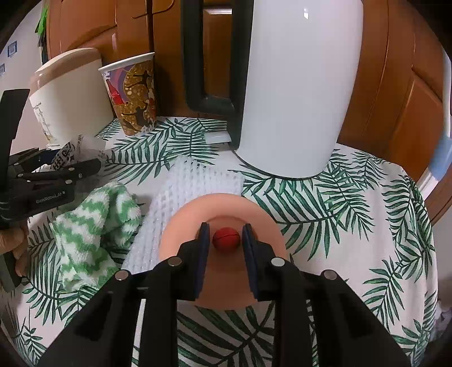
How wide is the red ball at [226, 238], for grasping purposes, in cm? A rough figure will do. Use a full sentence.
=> The red ball at [226, 238] is approximately 2 cm in width.
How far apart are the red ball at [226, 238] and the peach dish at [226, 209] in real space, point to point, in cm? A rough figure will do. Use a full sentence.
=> The real-world distance between the red ball at [226, 238] and the peach dish at [226, 209] is approximately 3 cm.
